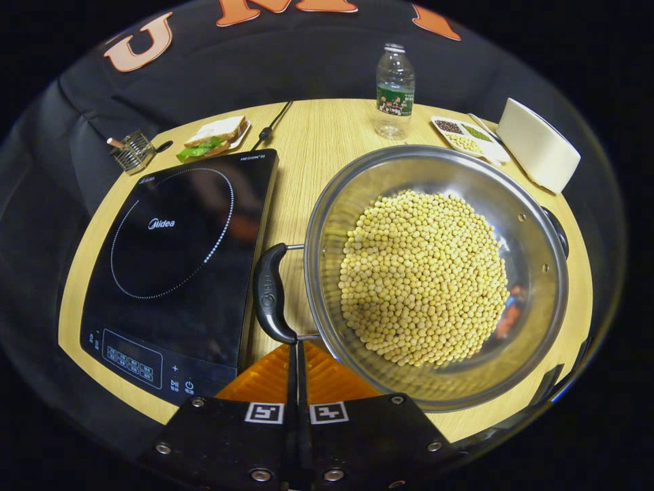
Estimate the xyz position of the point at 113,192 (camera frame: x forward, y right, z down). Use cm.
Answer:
(32.0, -50.5, -15.5)

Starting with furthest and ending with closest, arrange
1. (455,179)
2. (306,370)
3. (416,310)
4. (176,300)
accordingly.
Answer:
(455,179), (416,310), (176,300), (306,370)

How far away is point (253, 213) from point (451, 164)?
0.764 feet

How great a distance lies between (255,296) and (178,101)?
734mm

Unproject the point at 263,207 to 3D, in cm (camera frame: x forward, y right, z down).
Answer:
(20.4, -6.1, -4.2)

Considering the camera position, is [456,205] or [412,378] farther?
[456,205]

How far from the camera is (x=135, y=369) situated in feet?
0.38

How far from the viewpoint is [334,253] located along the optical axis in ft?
0.67

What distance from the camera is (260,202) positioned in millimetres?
207

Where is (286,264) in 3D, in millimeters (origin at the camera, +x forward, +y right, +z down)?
(227, -43, 23)

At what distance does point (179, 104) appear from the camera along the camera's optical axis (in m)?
0.43

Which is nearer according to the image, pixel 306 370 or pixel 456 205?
pixel 306 370

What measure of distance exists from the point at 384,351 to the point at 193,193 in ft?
0.90

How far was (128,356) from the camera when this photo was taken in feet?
0.40

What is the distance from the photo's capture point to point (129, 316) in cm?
14.1

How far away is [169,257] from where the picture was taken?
17.5 cm

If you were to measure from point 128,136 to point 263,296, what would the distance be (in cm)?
54.8

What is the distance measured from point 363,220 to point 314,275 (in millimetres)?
111

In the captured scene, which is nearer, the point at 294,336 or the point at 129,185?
the point at 294,336

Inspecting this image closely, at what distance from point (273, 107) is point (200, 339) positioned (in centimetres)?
58.8

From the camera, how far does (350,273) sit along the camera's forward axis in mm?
205

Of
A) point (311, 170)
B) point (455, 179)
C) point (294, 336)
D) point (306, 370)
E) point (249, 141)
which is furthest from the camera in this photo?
point (249, 141)

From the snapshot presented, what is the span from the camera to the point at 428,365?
154 mm
